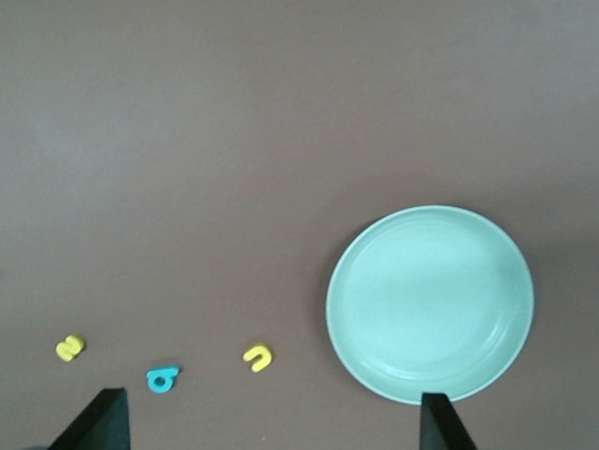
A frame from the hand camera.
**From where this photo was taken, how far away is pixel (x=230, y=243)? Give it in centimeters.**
About 49.1 cm.

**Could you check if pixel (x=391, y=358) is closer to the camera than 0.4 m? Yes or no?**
No

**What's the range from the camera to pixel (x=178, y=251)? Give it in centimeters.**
It's 49.4 cm away.

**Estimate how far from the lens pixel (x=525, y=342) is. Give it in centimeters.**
Roughly 50.0 cm from the viewpoint.

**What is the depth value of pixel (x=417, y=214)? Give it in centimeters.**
Maybe 46.8 cm.

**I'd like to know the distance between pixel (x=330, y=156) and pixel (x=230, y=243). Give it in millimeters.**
About 130 mm apart.

